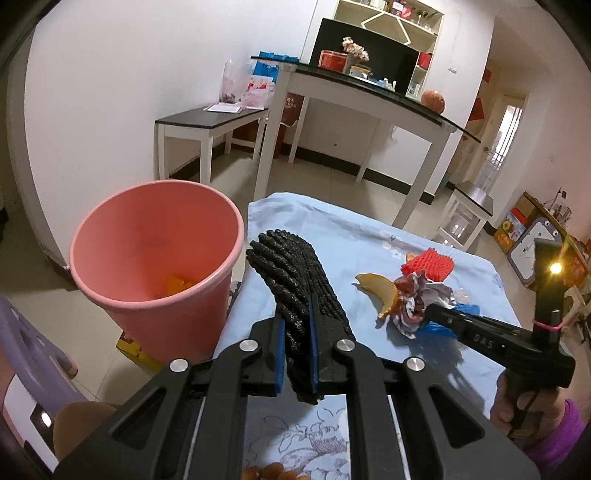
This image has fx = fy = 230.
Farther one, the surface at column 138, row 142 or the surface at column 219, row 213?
The surface at column 138, row 142.

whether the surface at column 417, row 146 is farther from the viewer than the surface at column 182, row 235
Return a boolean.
True

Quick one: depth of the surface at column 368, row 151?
1.789 m.

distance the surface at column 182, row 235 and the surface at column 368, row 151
1.820 m.

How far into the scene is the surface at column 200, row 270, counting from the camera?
0.377 m.

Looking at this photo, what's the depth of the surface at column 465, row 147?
2.507 m.

